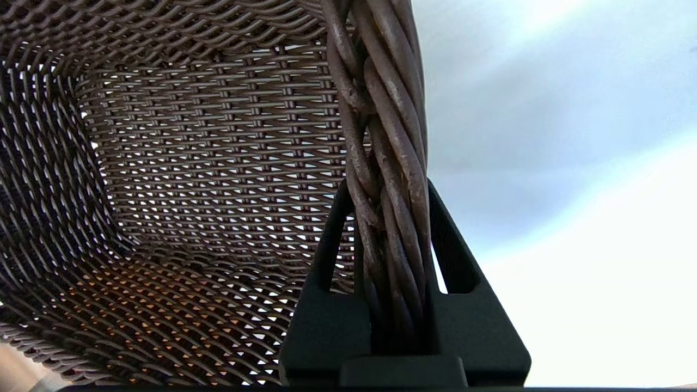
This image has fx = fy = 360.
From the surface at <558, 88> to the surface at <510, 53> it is 0.046 metres.
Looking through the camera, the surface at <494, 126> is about 0.272 metres away.
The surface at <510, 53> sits 0.251 metres from the camera.
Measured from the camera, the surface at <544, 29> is 0.240 metres away.
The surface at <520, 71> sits 0.254 metres from the camera.
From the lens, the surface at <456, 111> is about 0.273 metres away.
